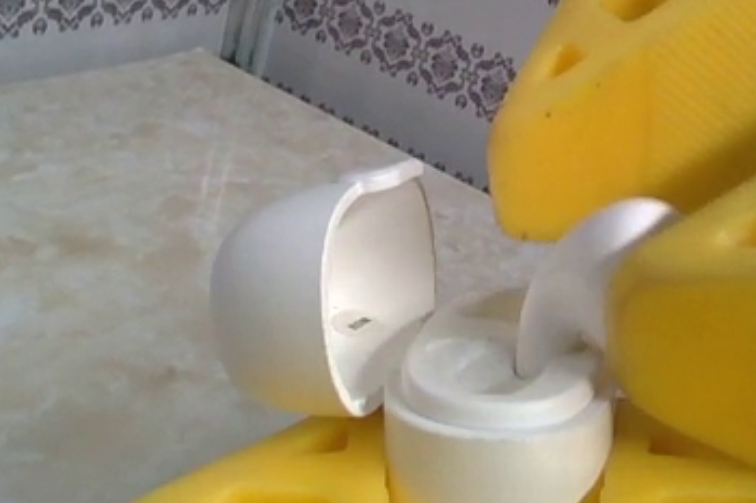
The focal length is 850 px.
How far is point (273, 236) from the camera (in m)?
0.075
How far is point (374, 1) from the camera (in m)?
0.888
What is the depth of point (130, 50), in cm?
82.9
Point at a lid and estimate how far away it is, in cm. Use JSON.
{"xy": [322, 281], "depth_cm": 7.1}
